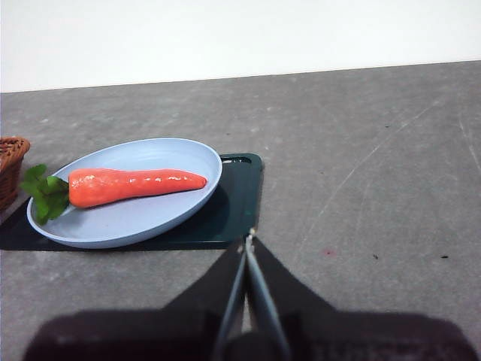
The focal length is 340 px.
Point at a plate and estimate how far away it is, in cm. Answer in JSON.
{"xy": [136, 219], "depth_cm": 33.4}
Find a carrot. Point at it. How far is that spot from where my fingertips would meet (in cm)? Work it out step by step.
Where the fingertips would meet: pixel (249, 260), depth: about 12.3 cm
Carrot: pixel (92, 186), depth: about 33.6 cm
Forward = object depth - fingertip depth = 33.6 - 12.3 = 21.3 cm
Right of the fingertips: about -15.3 cm
Down from the fingertips: about -2.3 cm
Distance = sqrt(forward^2 + right^2 + down^2) = sqrt(21.3^2 + (-15.3)^2 + (-2.3)^2) = 26.3 cm
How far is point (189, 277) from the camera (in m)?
0.28
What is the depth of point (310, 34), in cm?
66.3
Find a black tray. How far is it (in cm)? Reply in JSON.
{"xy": [226, 218], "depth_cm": 32.6}
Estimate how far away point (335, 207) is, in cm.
33.1
